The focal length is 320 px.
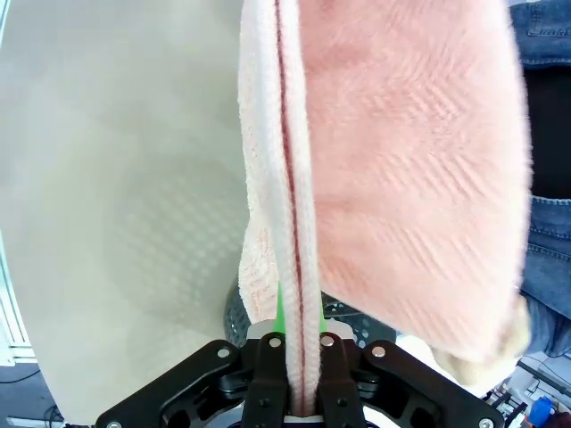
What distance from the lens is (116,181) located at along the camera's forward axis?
0.422 metres

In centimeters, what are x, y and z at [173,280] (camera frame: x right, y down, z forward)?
(-18.1, 9.7, 49.1)

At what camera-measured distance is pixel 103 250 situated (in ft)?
1.427

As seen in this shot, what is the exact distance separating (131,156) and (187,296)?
0.241m

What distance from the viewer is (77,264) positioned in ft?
1.384

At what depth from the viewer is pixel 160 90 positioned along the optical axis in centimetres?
41.6

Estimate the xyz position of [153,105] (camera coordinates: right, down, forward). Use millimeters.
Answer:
(-191, -165, 418)

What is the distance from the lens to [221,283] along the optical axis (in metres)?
0.525

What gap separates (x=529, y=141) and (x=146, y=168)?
495 mm

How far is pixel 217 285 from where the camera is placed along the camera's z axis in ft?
1.716

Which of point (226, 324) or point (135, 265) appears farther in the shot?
point (226, 324)

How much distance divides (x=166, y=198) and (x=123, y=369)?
1.066 feet

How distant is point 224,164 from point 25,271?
37.1 cm

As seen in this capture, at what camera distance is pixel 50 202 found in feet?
1.265

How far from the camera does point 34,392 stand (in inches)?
50.88

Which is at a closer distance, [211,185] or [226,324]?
[211,185]

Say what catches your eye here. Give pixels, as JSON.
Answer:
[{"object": "towel", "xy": [401, 170]}]
